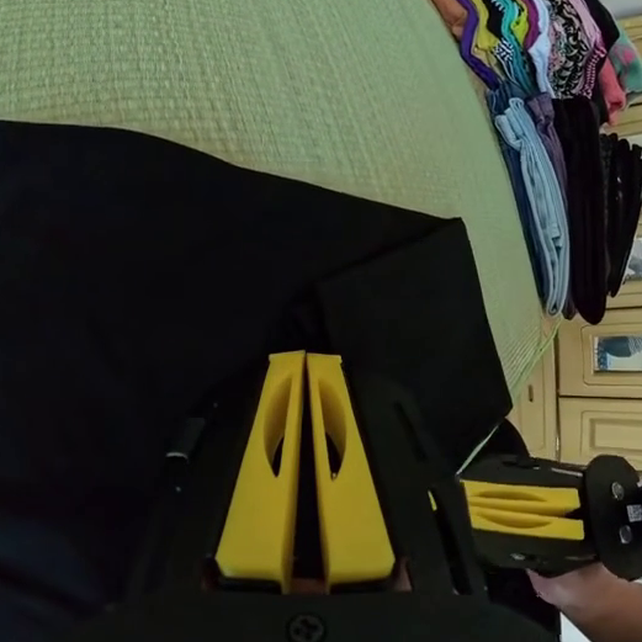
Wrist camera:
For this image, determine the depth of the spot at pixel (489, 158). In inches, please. About 19.8 in.
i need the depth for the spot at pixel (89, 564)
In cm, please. About 10.4 cm.
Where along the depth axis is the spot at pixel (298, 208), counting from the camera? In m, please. About 0.210 m.
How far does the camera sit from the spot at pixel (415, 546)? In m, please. About 0.059 m.
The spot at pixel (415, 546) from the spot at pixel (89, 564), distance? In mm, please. About 141 mm.
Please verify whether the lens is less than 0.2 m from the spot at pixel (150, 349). Yes.
